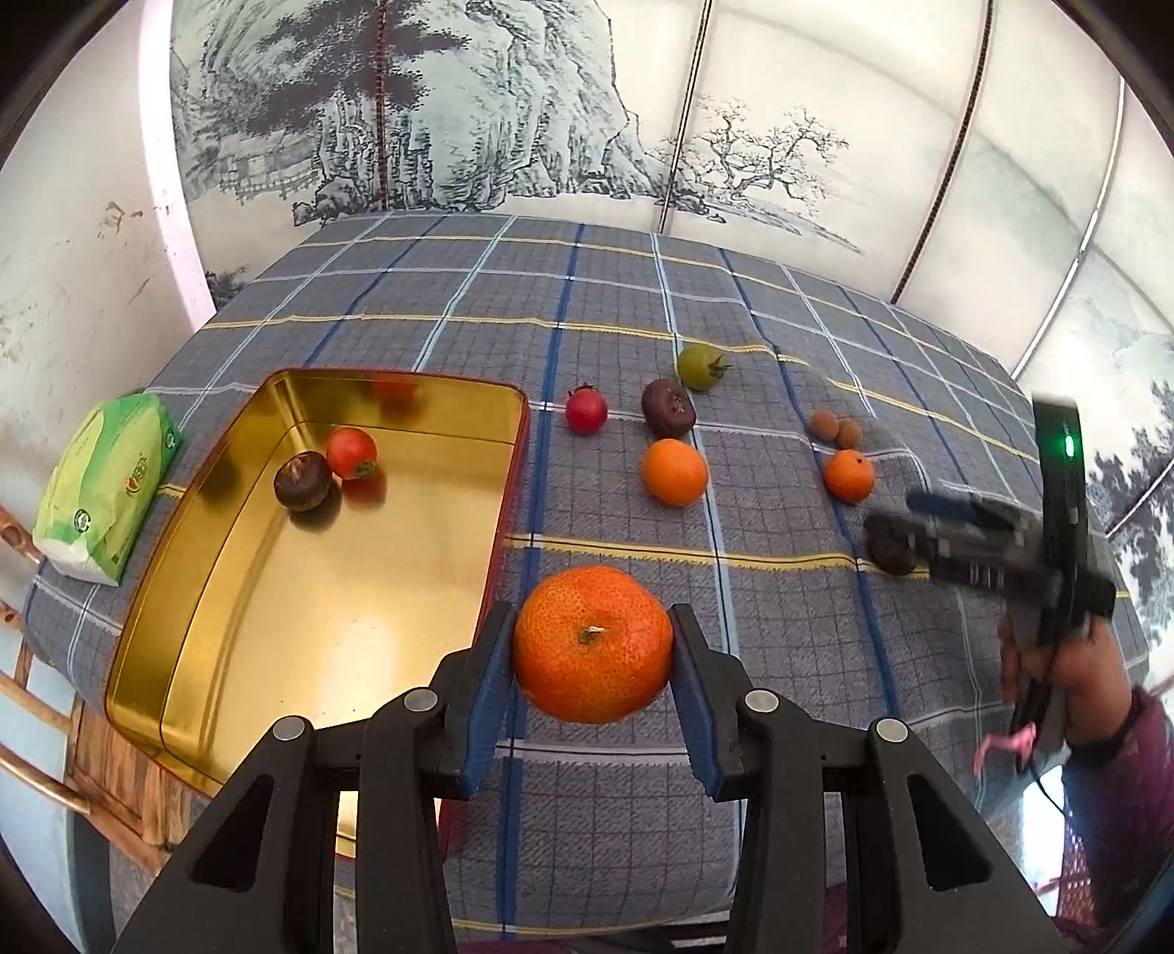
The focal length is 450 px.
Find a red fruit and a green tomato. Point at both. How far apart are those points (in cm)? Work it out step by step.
Red fruit: at (586, 410), depth ~ 28.0 cm
Green tomato: at (701, 366), depth ~ 32.1 cm
Offset in the image plane ~ 9.6 cm
Depth offset = 32.1 - 28.0 = 4.1 cm
Distance = sqrt(offset in the image plane**2 + depth offset**2) = sqrt(9.6**2 + 4.1**2) = 10.4 cm
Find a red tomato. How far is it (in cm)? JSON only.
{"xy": [351, 453], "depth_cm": 22.9}
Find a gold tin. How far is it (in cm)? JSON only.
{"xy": [220, 624], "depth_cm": 17.7}
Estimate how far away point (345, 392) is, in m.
0.247
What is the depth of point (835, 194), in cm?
57.1
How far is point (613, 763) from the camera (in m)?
0.174
